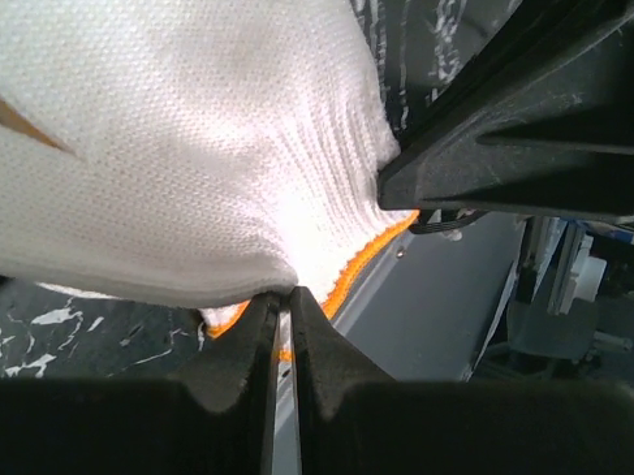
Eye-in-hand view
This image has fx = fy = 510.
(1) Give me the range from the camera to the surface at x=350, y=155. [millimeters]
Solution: 156 mm.
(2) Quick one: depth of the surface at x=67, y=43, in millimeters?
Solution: 112 mm.
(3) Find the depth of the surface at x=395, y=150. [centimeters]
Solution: 16.4 cm.
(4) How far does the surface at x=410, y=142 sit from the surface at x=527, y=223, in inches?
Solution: 30.4 in.
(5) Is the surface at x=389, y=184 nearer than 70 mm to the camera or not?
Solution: No.
